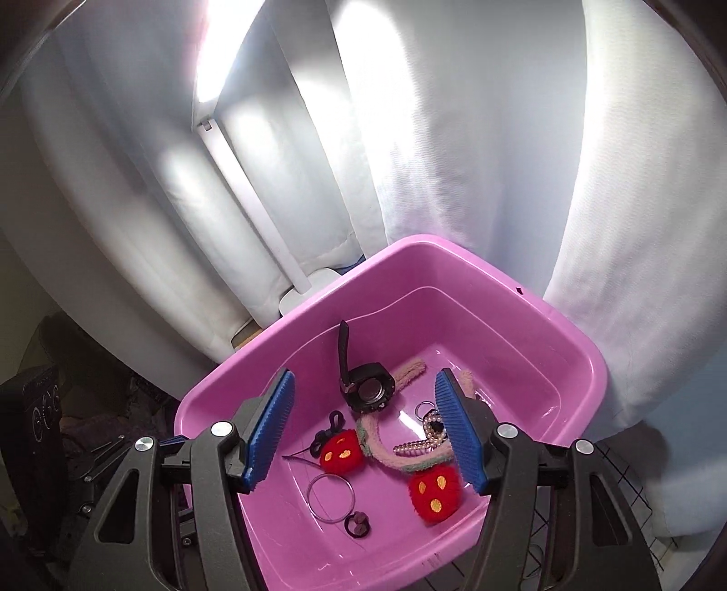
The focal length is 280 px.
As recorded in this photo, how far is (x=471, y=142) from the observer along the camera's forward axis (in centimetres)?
17.6

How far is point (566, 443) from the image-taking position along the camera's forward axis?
0.128m

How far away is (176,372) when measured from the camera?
535 millimetres

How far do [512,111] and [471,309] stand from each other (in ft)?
0.658

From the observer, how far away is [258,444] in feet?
0.240

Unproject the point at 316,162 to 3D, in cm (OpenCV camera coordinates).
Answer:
(-8.2, -24.3, 41.1)

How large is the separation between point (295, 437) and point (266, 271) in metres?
0.295

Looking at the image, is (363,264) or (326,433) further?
(326,433)

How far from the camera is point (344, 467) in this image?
30.7cm

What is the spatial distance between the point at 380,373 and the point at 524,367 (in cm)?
17.1

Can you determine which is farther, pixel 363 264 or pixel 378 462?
pixel 378 462

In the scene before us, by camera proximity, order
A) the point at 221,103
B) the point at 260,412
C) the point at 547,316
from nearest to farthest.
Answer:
the point at 260,412, the point at 547,316, the point at 221,103

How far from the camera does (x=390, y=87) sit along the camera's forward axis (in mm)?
159

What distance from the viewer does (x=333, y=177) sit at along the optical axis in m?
0.447

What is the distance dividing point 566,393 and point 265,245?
0.500 metres

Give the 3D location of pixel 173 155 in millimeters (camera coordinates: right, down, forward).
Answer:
(-267, -213, 274)

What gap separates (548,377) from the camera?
0.209 meters

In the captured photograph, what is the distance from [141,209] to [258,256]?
23.9 centimetres

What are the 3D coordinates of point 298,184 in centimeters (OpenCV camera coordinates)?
(-10.9, -20.2, 41.2)

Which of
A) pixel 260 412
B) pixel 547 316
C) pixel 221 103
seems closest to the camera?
pixel 260 412

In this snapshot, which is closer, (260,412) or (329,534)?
(260,412)

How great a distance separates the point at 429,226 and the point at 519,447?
0.243 meters

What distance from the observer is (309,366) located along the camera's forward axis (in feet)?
1.026
